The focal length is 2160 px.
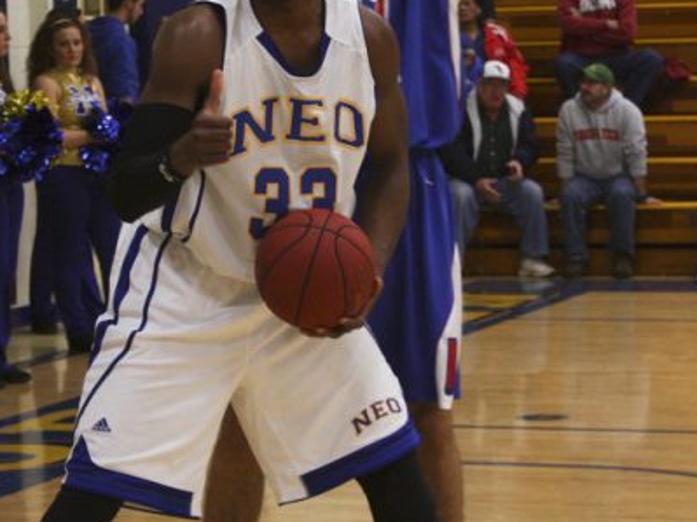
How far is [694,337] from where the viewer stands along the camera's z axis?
10.1 metres

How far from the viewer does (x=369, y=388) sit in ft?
13.0

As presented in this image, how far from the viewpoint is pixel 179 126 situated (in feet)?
12.6

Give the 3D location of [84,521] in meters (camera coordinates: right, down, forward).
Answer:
(-0.46, 0.45, 3.80)

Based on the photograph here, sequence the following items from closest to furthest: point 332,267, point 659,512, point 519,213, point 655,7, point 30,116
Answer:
1. point 332,267
2. point 659,512
3. point 30,116
4. point 519,213
5. point 655,7

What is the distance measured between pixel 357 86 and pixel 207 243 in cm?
39

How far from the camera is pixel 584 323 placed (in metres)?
10.7

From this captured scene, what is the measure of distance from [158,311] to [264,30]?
1.78 ft

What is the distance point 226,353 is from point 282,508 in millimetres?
2465

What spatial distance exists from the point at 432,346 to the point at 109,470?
0.86m

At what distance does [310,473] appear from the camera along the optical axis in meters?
3.94

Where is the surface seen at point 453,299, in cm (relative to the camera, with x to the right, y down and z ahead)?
(22, 8, 444)

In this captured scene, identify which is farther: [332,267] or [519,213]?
[519,213]

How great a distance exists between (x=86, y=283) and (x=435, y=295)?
234 inches

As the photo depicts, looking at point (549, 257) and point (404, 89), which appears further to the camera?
point (549, 257)

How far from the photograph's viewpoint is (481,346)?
992cm

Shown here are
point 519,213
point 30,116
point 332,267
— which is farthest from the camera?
point 519,213

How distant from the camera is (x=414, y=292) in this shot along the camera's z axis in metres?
4.41

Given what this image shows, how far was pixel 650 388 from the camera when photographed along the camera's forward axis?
8.58m

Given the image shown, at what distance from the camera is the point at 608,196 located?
12.9 meters

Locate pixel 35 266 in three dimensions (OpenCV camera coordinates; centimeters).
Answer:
(-149, 3, 1039)

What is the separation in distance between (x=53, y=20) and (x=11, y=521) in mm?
4089

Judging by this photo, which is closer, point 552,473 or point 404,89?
point 404,89
